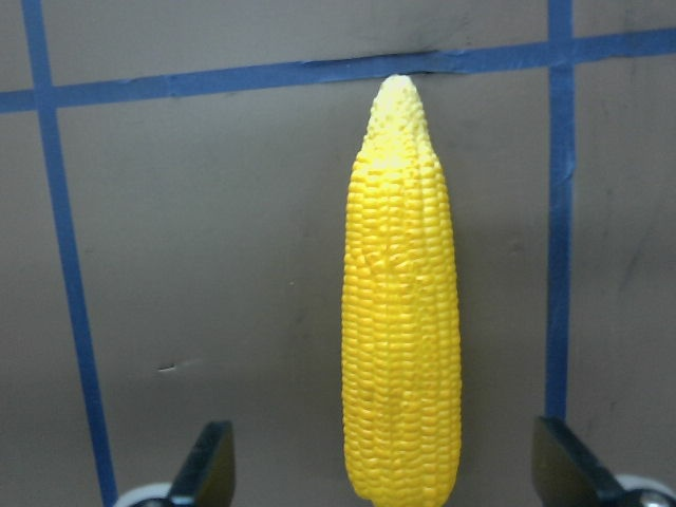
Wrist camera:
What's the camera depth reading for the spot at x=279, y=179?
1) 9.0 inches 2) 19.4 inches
1
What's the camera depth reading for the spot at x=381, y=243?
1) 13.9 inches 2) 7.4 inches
2
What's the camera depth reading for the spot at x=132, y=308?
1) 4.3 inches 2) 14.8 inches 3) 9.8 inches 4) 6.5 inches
3
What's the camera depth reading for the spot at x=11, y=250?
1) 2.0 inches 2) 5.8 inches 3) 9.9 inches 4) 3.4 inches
3
